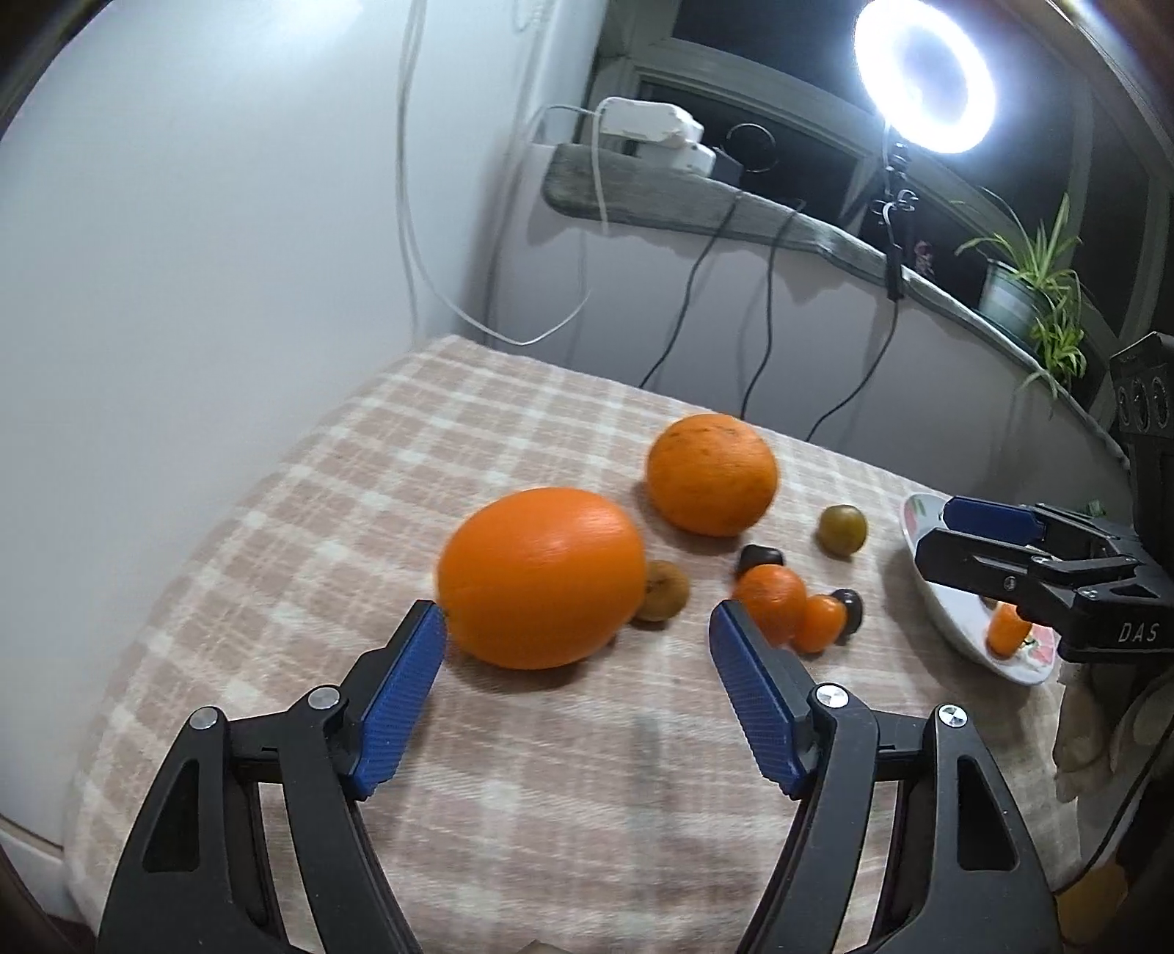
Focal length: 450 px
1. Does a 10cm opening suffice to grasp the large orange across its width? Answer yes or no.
Yes.
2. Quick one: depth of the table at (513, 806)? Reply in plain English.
From where the picture was taken, the table is about 11.5cm away.
